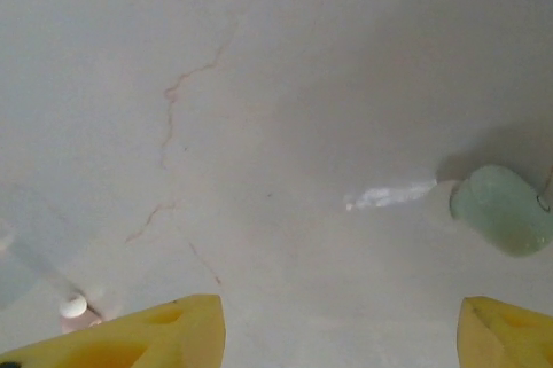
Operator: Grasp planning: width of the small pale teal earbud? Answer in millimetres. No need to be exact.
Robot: 16 millimeters
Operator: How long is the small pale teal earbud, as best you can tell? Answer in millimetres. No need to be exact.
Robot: 22 millimeters
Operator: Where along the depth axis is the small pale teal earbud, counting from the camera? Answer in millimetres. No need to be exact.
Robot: 100 millimeters
